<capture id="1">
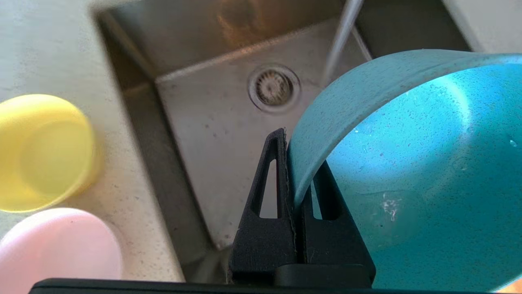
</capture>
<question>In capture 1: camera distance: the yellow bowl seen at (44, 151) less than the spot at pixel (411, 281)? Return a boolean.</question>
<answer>False</answer>
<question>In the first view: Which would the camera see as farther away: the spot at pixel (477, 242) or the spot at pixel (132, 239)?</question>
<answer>The spot at pixel (132, 239)</answer>
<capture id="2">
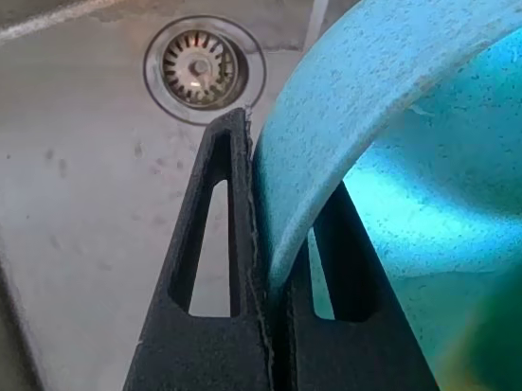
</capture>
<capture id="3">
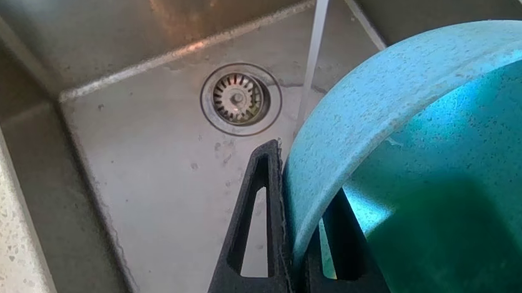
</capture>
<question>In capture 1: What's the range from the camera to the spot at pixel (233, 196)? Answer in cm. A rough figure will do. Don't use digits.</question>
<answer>Fifty-four centimetres</answer>
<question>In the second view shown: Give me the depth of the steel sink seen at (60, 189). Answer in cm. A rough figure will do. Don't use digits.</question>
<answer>Fifty-four centimetres</answer>
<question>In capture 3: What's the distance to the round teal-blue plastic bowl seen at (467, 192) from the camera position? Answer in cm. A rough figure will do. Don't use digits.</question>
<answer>Eighteen centimetres</answer>
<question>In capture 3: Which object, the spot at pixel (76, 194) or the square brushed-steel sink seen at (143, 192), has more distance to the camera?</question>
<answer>The square brushed-steel sink seen at (143, 192)</answer>
